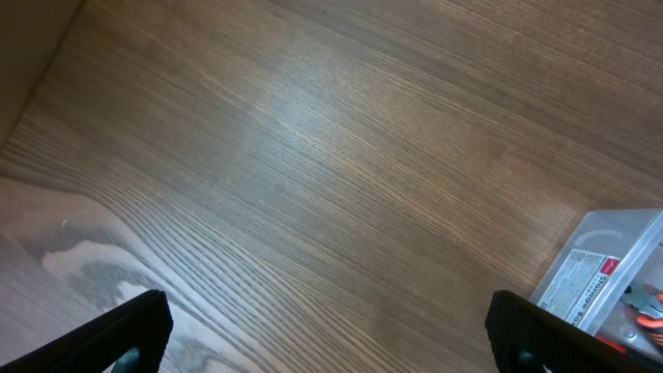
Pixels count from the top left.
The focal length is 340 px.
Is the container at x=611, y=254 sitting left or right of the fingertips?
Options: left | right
right
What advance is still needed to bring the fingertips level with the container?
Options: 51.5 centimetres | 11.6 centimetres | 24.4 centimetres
11.6 centimetres
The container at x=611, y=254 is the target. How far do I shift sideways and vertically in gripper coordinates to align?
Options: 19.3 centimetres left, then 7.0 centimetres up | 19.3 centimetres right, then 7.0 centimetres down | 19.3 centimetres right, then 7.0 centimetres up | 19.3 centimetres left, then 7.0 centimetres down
19.3 centimetres right, then 7.0 centimetres down
